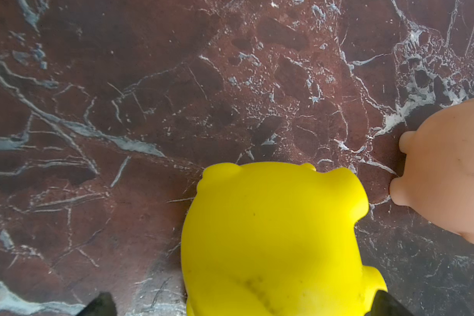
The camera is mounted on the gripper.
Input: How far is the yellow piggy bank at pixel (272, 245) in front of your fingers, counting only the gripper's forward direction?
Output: 1.0 inches
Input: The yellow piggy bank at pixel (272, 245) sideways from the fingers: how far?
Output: Right: 0.6 inches
